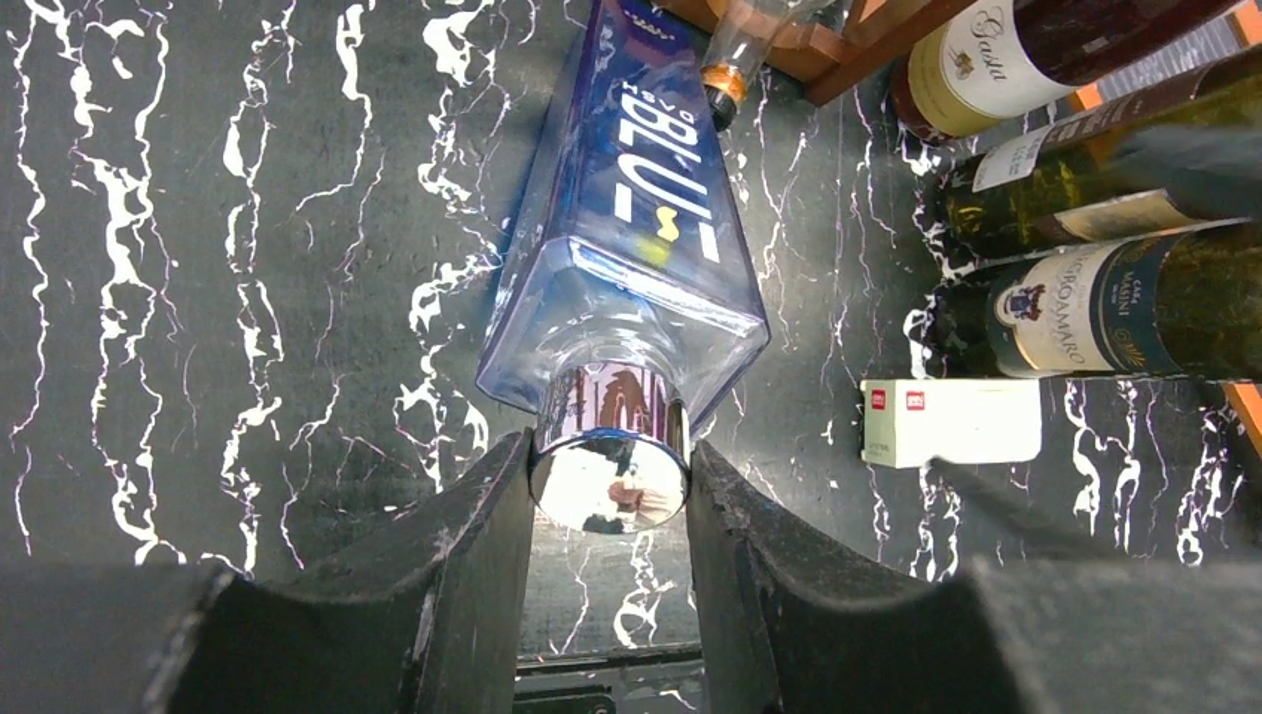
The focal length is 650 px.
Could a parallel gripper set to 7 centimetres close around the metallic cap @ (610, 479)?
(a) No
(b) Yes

b

